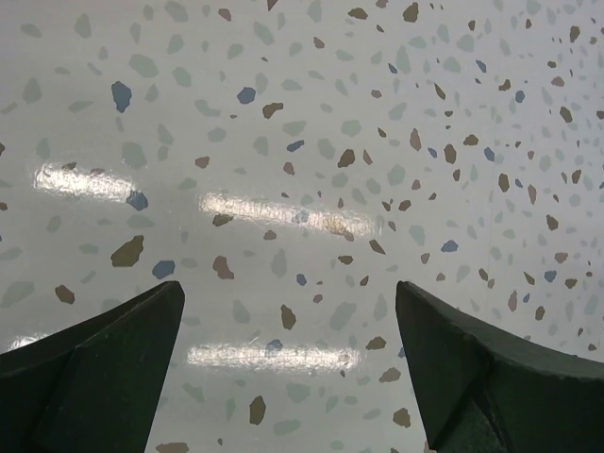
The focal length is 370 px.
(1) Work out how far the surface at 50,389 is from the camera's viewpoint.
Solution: 2.8 in from the camera.
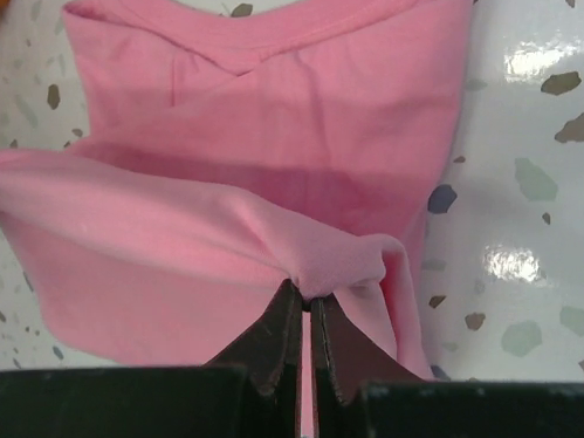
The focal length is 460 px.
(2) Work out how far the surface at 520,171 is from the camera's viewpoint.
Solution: 7.7 in from the camera.
